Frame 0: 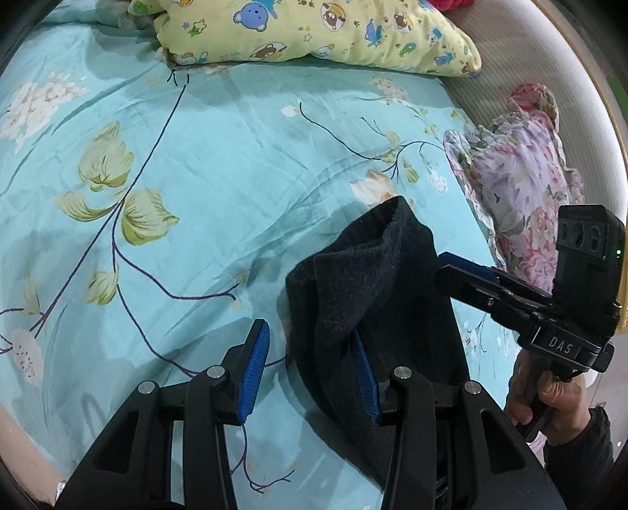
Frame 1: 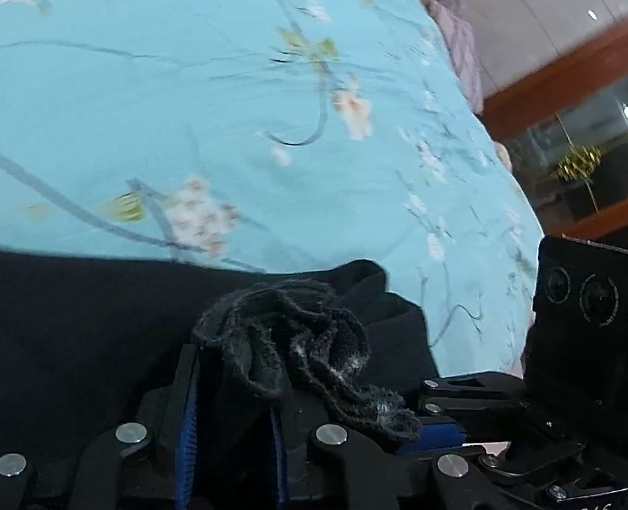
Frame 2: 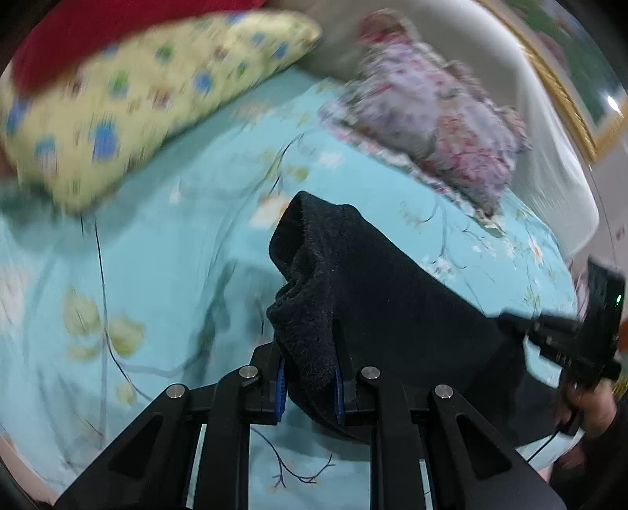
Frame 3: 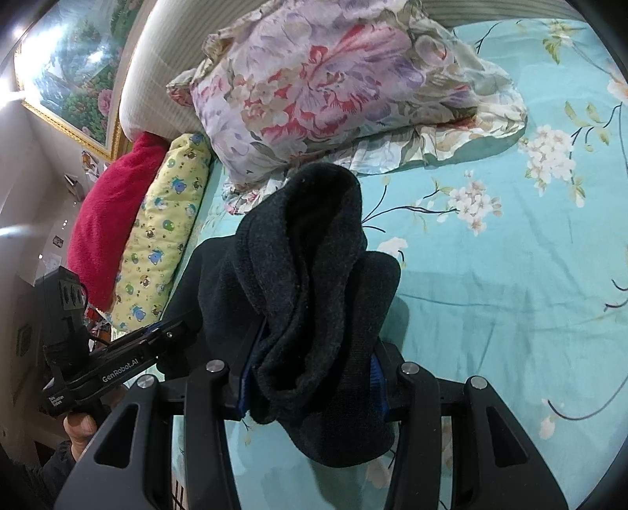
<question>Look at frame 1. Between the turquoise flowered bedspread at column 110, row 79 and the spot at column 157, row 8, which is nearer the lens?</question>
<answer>turquoise flowered bedspread at column 110, row 79</answer>
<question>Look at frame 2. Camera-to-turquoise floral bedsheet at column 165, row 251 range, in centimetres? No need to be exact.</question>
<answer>18</answer>
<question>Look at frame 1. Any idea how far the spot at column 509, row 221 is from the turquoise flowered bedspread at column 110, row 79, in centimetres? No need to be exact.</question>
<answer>57</answer>
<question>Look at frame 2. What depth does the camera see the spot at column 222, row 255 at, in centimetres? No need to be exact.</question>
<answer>20</answer>
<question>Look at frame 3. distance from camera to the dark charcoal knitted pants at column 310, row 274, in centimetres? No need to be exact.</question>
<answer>9</answer>
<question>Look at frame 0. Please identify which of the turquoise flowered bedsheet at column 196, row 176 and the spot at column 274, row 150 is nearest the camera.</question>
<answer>turquoise flowered bedsheet at column 196, row 176</answer>
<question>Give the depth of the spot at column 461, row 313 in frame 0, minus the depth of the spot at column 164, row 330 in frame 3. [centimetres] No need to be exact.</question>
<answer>8</answer>
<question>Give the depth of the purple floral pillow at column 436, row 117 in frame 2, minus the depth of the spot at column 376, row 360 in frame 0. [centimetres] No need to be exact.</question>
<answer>23</answer>
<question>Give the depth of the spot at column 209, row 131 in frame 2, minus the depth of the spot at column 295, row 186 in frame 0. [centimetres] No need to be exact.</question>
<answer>11</answer>
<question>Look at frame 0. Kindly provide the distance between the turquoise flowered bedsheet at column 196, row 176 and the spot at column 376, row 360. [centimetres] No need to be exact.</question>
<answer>13</answer>
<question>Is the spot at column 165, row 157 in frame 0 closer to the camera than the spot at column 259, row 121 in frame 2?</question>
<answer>Yes</answer>
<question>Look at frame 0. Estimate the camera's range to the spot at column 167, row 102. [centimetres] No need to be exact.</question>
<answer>11</answer>
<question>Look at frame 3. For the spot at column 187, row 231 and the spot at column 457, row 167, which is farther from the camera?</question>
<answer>spot at column 187, row 231</answer>
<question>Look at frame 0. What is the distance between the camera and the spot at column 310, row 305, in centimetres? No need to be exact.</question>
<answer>12</answer>
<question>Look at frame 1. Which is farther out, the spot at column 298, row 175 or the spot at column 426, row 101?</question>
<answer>spot at column 426, row 101</answer>
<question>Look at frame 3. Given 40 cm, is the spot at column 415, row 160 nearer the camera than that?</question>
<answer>Yes</answer>
